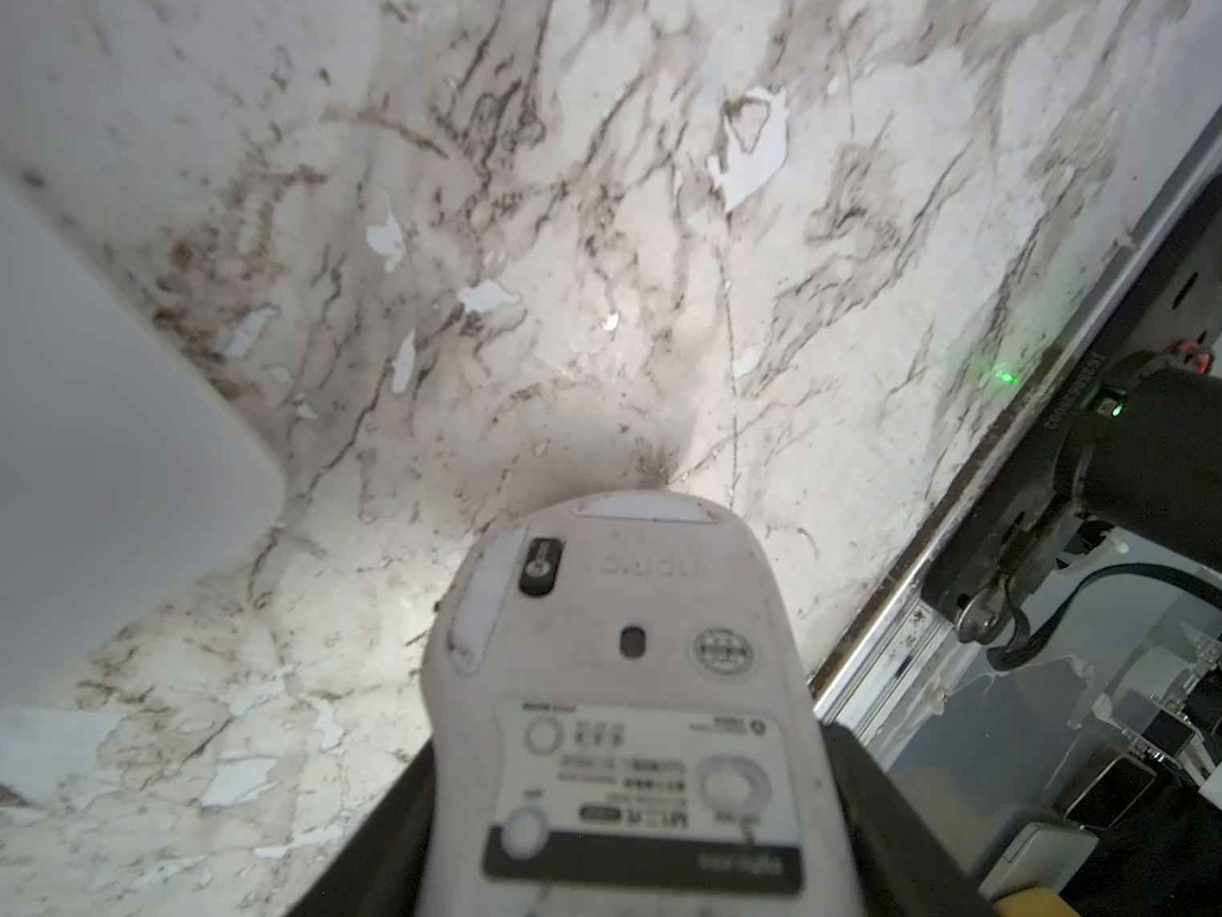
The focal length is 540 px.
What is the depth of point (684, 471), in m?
0.153
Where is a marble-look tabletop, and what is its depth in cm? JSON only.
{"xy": [610, 245], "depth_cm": 11.9}
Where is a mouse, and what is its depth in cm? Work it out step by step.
Location: (634, 706)
Endpoints: (425, 703), (810, 703)
Apparent span = 810 - 425 = 385 px
Actual span: about 5.3 cm
Distance from the camera = focal length * actual span / apparent span = 540 * 5.3 / 385 = 7.4 cm
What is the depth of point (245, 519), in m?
0.102
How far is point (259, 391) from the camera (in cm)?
10.0
